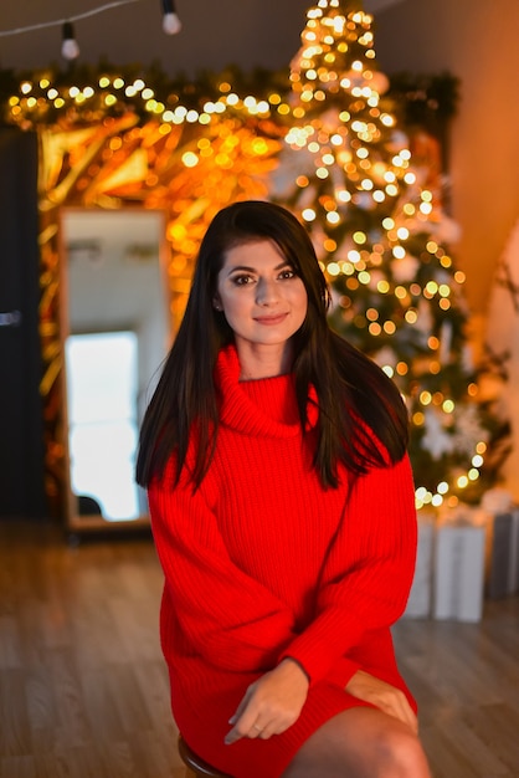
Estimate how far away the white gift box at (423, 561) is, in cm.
360.5
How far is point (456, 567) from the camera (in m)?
3.574
